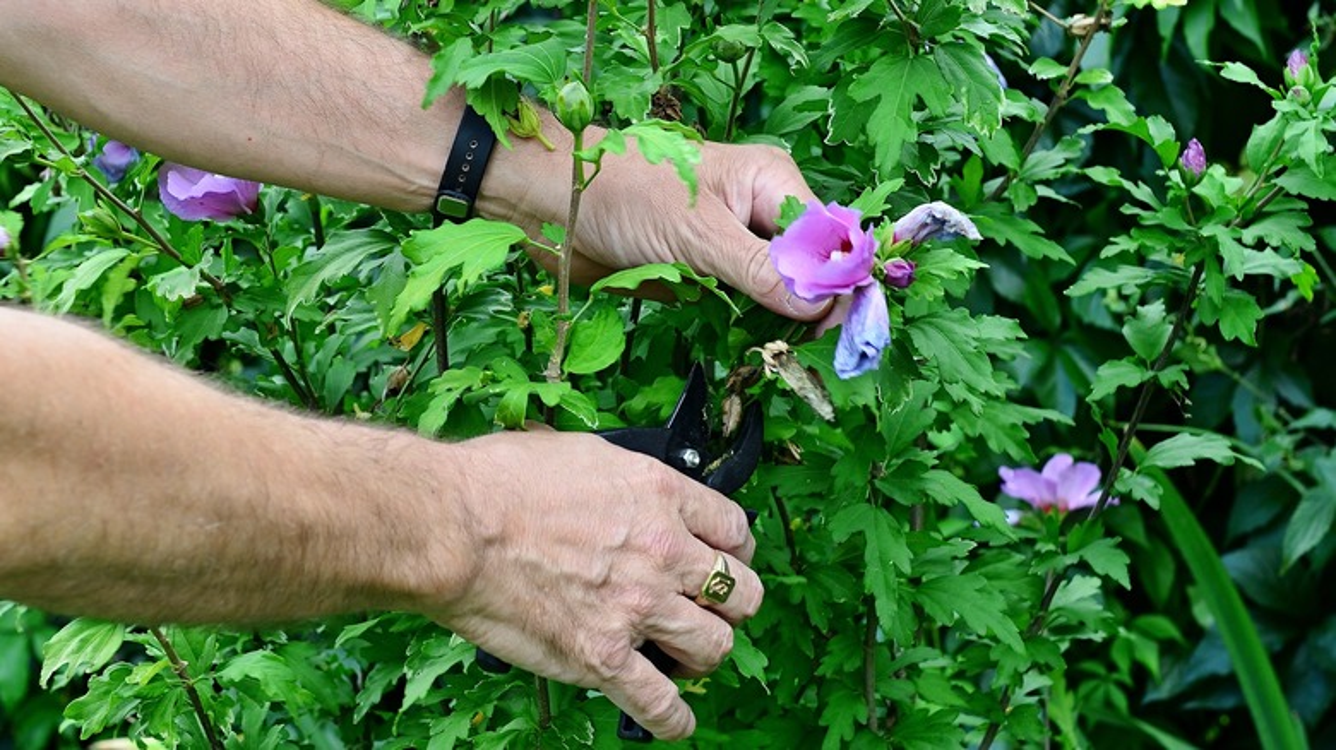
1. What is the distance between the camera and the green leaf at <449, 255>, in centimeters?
120.3 centimeters
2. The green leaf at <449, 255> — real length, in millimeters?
79 millimeters
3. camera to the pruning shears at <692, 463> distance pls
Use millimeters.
1287 millimeters
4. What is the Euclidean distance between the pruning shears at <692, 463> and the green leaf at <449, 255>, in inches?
7.1 inches
